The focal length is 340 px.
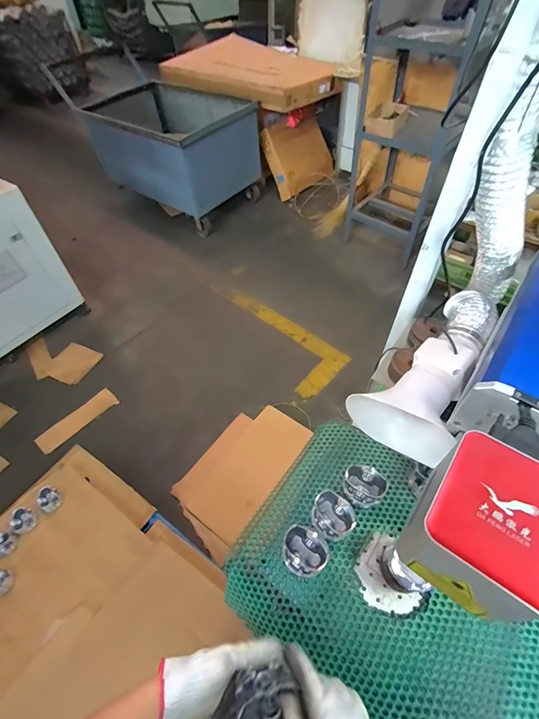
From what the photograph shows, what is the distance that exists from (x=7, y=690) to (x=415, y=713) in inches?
41.01

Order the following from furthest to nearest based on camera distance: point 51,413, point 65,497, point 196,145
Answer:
1. point 196,145
2. point 51,413
3. point 65,497

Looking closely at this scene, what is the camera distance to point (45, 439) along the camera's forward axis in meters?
1.59

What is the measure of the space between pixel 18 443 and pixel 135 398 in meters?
0.54

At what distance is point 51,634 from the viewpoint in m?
0.97

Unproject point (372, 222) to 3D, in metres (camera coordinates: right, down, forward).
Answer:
(0.682, -0.909, 2.275)

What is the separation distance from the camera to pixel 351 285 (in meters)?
2.35

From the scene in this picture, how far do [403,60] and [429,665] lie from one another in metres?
2.50

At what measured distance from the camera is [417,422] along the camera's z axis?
1.676 ft

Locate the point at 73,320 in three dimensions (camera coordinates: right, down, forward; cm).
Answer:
(-117.9, -23.4, 206.8)

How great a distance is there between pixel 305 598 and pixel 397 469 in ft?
0.94

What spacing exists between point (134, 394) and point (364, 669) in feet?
5.26

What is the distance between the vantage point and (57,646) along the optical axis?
3.107 feet

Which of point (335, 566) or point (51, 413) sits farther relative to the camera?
point (51, 413)

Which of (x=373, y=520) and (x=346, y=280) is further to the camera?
(x=346, y=280)

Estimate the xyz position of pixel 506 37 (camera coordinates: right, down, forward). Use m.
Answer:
(0.286, -0.389, 0.414)

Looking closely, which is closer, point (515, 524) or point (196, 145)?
point (515, 524)

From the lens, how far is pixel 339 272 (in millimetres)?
2387

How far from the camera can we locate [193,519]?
135.9cm

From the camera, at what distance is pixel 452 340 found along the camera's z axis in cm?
54.8

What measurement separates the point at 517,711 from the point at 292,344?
1606 millimetres

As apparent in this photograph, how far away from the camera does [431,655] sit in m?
0.50

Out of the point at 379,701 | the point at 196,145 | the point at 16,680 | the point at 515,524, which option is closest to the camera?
the point at 515,524
